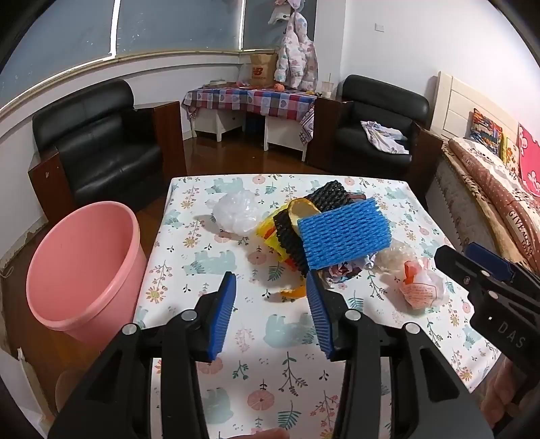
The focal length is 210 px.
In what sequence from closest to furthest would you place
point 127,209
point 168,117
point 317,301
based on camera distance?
point 317,301 → point 127,209 → point 168,117

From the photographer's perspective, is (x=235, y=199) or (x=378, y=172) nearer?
(x=235, y=199)

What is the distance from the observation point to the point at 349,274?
0.748ft

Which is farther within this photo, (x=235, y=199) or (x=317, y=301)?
(x=235, y=199)

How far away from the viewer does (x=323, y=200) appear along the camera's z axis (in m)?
0.23

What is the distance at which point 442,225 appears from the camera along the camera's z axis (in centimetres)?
79.7

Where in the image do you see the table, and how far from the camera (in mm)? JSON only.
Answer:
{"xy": [189, 236], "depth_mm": 274}

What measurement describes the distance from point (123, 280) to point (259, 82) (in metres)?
1.96

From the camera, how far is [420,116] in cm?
124.0

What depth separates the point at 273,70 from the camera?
1489 millimetres

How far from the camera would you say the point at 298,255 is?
0.678 ft

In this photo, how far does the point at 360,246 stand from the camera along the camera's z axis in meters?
0.18

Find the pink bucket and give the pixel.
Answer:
[80,266]

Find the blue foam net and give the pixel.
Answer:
[344,232]

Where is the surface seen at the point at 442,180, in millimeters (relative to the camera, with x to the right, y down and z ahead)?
(1023, -254, 906)

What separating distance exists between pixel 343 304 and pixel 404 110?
6.165ft

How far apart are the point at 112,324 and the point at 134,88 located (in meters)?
1.82

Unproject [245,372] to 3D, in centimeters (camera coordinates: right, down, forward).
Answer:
(-2.3, 13.5, 15.2)

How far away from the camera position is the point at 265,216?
12.46 inches

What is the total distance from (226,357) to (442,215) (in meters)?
1.18
